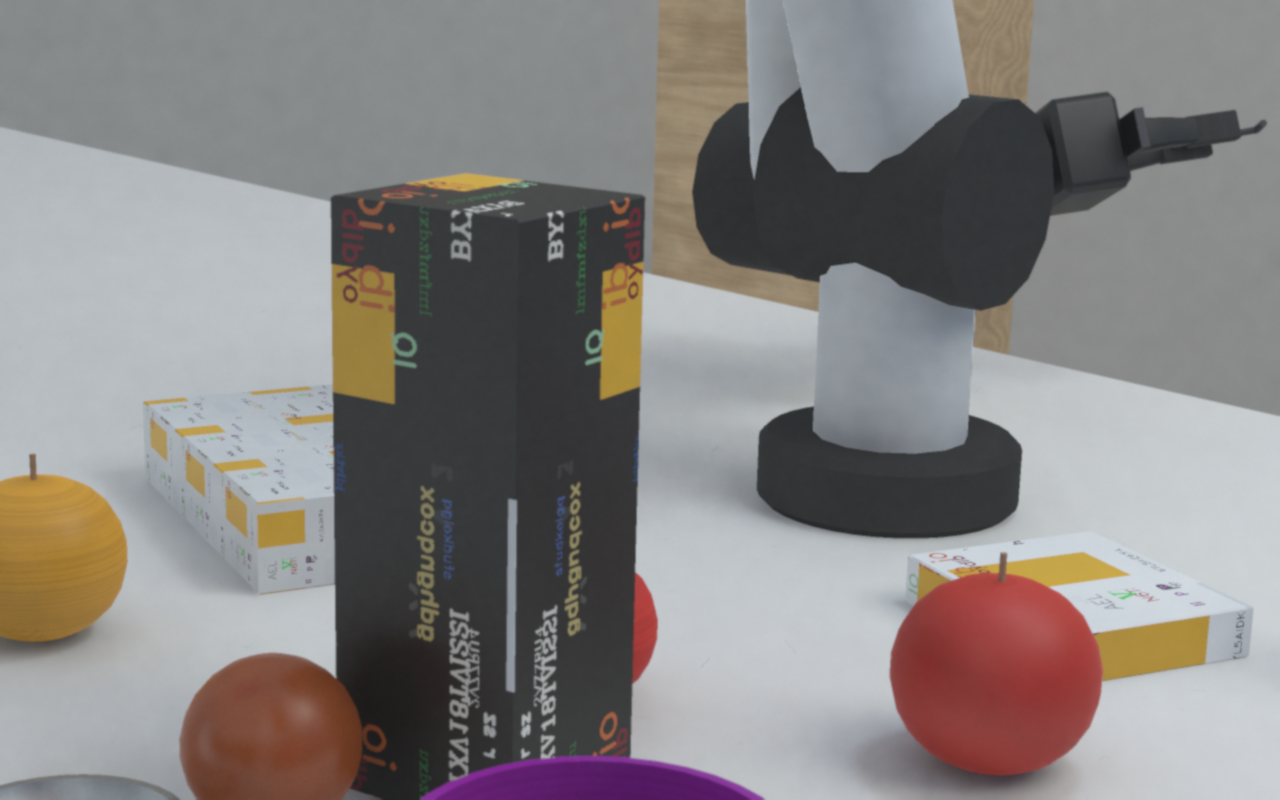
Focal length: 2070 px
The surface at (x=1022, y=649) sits 27 inches from the camera.
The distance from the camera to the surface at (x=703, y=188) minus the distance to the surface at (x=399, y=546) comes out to 21 inches.
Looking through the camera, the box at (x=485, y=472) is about 25 inches away.
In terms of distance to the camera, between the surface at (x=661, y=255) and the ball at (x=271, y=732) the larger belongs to the surface at (x=661, y=255).
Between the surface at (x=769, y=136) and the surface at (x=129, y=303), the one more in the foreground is the surface at (x=769, y=136).
